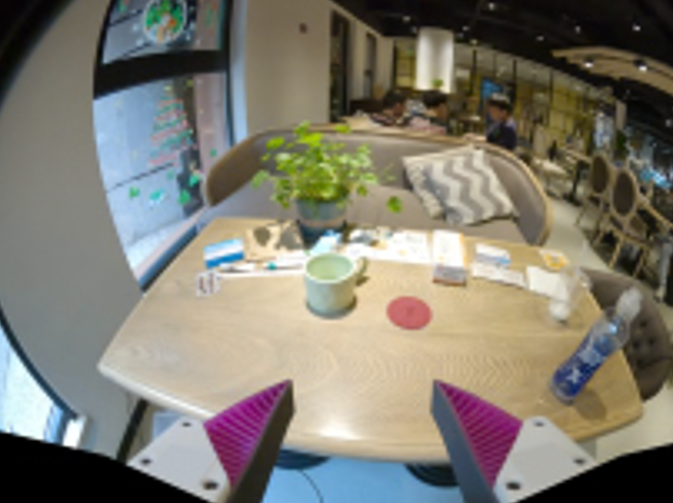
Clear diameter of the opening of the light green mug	9.2 cm
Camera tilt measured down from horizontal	34°
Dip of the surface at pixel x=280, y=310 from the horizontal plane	0°
